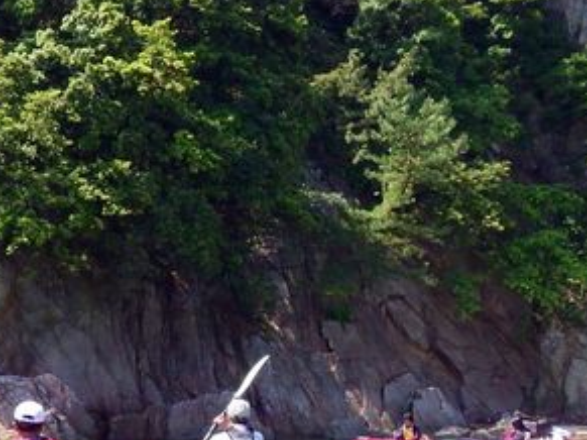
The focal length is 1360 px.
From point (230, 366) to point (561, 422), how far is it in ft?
29.0

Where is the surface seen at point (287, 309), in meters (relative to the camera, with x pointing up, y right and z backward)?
(-2.22, -0.16, -33.85)

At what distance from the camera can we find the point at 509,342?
3678cm

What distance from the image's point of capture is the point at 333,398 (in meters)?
32.8

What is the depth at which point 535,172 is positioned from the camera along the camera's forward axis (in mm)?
39667

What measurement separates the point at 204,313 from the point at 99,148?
5.77m

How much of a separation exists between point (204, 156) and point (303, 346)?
6.33 metres

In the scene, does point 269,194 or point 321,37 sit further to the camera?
point 321,37

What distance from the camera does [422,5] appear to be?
1439 inches

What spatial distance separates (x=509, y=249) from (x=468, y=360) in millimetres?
3145

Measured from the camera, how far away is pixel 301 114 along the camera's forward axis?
34079mm

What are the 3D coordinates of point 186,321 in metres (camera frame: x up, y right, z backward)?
(-2.43, -2.56, -32.43)

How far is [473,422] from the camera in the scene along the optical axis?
34.4m

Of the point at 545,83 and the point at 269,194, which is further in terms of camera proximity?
the point at 545,83

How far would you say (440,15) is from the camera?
3680cm

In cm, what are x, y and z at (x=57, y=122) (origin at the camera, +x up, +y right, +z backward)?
(205, -494, -2814)

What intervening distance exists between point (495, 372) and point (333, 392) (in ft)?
17.6

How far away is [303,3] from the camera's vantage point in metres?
36.9

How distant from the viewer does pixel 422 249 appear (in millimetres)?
33990

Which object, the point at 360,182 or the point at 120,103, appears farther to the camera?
the point at 360,182

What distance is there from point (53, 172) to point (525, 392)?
14958 millimetres
